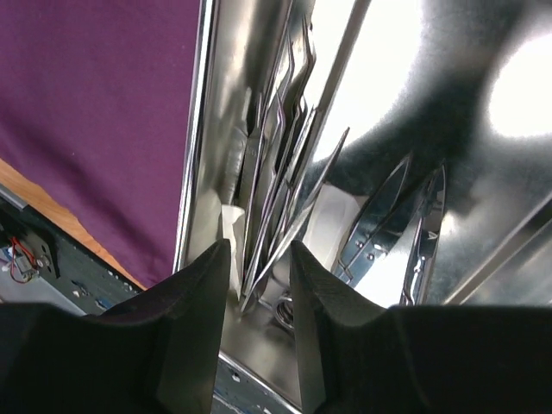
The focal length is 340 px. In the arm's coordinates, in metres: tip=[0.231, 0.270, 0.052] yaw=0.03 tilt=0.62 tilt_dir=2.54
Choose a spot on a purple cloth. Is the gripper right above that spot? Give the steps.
Purple cloth: pixel (97, 72)
Spot straight below the gripper: (289, 218)
Error right in the picture ≈ -0.131 m
Error up in the picture ≈ 0.060 m
Picture right, in the arm's axes = (cos(yaw), sin(yaw)) = (cos(0.03), sin(0.03)) = (1.000, 0.030)
Picture up, in the arm's axes = (-sin(yaw), cos(yaw)) = (-0.030, 1.000)
Move = error right · picture right + error up · picture up = -0.131 · (1.000, 0.030) + 0.060 · (-0.030, 1.000) = (-0.133, 0.056) m
Target = tip + move = (0.231, 0.270) + (-0.133, 0.056) = (0.098, 0.326) m
Length of the move = √((-0.133)² + 0.056²) = 0.144 m
Lined up (within 0.02 m)? 0.144 ≥ 0.02, so no
